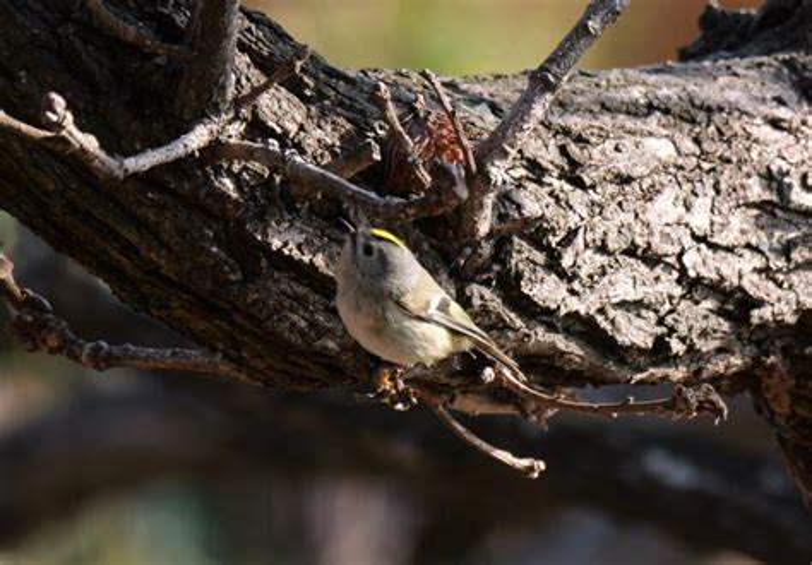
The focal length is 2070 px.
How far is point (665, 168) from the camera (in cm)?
90.5
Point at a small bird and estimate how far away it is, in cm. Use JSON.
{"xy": [403, 305], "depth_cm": 84.8}
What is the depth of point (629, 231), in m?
0.874
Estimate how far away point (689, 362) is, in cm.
90.5
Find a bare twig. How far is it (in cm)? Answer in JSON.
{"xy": [348, 189], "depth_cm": 72.8}
